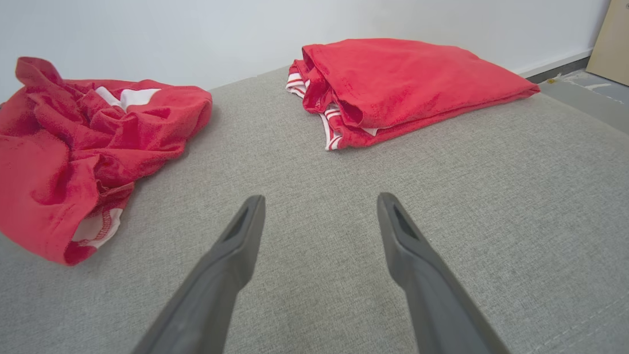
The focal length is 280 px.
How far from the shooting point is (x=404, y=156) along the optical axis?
0.231 metres

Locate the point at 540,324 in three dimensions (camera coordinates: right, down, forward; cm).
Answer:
(12.3, 8.0, 13.6)

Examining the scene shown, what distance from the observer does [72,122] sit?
10.95 inches

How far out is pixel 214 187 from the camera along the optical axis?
0.797 feet

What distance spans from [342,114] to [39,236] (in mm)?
235

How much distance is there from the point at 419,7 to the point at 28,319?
79.1 centimetres

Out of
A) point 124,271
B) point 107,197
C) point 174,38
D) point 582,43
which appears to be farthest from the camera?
point 582,43

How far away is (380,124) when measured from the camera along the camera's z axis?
0.757 feet

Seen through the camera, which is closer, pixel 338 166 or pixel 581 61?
pixel 338 166

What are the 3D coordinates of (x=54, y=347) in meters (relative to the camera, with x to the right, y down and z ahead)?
(-0.164, 0.107, 0.170)

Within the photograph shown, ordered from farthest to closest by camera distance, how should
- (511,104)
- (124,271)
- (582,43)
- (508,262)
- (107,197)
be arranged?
(582,43) → (511,104) → (107,197) → (124,271) → (508,262)

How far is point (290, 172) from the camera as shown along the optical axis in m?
0.240

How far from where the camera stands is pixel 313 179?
231mm

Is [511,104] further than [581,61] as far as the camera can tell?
No

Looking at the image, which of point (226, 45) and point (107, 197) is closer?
point (107, 197)

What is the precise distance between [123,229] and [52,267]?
0.056 metres

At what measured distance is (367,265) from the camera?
17.4cm

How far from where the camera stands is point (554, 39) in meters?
0.788

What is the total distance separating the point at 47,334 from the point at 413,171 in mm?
278

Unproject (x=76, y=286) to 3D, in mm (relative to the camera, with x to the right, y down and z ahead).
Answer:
(-169, 78, 197)

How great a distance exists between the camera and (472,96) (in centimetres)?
25.3

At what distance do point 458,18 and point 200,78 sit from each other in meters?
0.621

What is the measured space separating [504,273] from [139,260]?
0.245m
